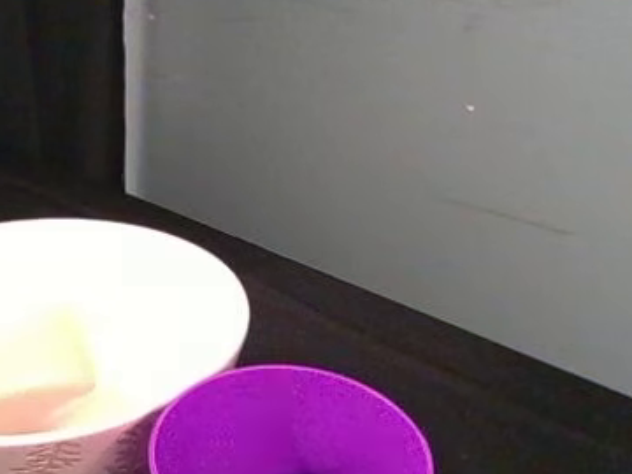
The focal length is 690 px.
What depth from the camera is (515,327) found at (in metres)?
0.713

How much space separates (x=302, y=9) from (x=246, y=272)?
412 mm

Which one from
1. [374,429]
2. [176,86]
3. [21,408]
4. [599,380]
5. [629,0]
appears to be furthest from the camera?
[176,86]

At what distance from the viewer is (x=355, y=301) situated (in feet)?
1.278

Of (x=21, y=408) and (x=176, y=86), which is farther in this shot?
(x=176, y=86)

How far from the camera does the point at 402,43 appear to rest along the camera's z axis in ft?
2.234

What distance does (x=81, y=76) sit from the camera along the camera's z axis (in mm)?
863

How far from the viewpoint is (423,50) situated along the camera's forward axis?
67.2cm

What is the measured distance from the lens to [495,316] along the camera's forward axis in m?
0.722

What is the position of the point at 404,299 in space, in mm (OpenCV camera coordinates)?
(95, 69, 774)

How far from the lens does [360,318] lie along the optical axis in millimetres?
373

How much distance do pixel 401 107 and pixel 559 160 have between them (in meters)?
0.157

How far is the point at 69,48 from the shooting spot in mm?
843

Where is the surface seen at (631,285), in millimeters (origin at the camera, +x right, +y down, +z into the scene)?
(274, 43, 639)

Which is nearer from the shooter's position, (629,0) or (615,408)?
(615,408)

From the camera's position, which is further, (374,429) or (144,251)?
(144,251)

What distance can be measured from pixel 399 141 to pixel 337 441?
582 mm

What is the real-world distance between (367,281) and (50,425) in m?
0.566

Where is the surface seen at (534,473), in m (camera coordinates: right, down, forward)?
(0.085, 0.093, 0.279)

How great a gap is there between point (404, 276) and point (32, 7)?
53.4cm

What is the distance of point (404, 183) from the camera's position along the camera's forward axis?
0.730 meters

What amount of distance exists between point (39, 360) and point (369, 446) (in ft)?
0.542

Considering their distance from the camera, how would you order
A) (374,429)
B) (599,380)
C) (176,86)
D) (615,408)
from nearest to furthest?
1. (374,429)
2. (615,408)
3. (599,380)
4. (176,86)
